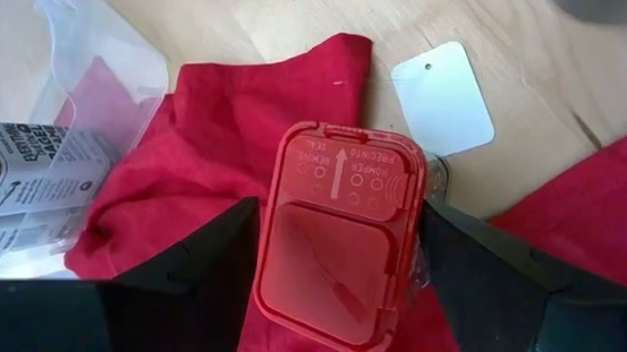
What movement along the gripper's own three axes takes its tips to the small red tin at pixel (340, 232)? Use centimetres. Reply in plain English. Should be 0.3 cm to the right, 0.3 cm down and 0.5 cm back.
